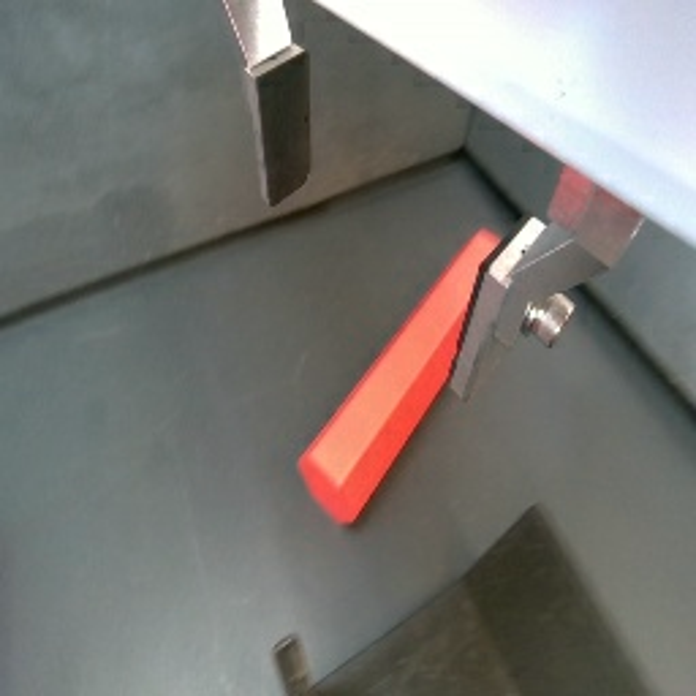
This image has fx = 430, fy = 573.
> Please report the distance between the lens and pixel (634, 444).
21.9 cm
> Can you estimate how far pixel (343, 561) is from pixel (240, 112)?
21.9 cm
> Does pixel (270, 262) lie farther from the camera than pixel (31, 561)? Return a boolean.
true
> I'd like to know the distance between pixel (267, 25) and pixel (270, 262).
17.3 cm
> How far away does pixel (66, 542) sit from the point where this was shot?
19.3 cm
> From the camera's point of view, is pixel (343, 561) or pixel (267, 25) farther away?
pixel (343, 561)
